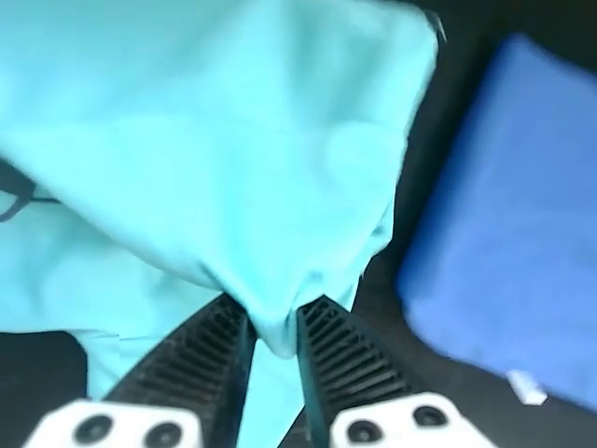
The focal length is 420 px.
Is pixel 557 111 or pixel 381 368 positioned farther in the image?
pixel 557 111

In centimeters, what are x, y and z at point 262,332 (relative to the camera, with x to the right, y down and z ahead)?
(-0.9, 3.2, 11.9)

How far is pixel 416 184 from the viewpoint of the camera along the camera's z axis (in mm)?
226

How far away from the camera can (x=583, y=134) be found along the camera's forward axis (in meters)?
0.206

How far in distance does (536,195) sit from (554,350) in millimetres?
83

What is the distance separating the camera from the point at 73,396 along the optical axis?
25.1 cm

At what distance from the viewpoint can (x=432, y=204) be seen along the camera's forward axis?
21.7 centimetres

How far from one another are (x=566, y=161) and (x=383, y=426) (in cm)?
18.7

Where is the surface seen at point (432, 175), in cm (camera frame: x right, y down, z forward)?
(7.4, -2.3, 22.5)

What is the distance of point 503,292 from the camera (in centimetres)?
21.3

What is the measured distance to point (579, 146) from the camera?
0.676 ft

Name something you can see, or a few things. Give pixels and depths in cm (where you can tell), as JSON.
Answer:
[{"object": "turquoise shirt", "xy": [206, 159]}, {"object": "blue shirt", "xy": [513, 234], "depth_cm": 20.8}]

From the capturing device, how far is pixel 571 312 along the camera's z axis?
0.218 meters

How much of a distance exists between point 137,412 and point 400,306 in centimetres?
18.9

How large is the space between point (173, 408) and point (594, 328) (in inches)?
9.08

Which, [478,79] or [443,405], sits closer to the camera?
[443,405]

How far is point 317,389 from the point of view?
3.45 inches

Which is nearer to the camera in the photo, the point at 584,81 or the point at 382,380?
the point at 382,380
